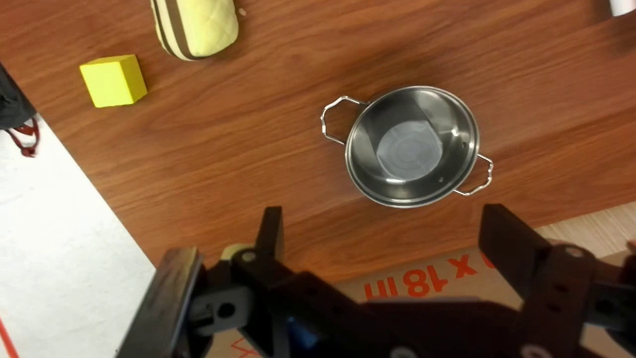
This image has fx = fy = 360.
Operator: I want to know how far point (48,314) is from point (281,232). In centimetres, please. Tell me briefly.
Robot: Approximately 180.2 centimetres.
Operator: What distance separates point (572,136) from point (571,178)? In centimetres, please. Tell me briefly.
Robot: 4.3 centimetres
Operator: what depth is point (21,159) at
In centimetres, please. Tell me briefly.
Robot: About 112.4 centimetres.
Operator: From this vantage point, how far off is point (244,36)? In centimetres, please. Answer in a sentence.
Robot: It's 27.3 centimetres away.
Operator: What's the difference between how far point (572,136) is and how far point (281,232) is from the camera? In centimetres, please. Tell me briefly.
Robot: 17.3 centimetres.
